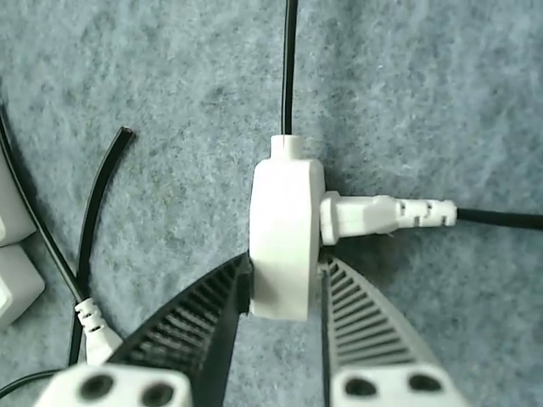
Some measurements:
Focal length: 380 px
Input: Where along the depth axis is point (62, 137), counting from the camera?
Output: 17.9 cm
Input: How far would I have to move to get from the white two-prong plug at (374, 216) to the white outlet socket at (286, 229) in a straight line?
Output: 2.6 cm
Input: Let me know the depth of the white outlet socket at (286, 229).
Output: 11.3 cm
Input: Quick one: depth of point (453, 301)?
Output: 11.8 cm
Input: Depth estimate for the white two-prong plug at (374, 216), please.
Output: 10.9 cm
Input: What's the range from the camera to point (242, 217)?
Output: 14.6 cm
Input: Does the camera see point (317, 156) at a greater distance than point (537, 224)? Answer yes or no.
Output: yes
